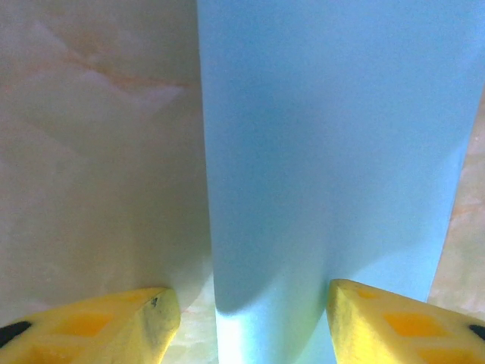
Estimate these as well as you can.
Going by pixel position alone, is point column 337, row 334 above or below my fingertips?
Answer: below
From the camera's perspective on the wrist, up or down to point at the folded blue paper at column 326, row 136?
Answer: up
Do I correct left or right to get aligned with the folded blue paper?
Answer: right
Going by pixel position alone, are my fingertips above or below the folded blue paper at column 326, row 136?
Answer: below
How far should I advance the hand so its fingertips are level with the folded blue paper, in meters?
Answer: 0.009 m
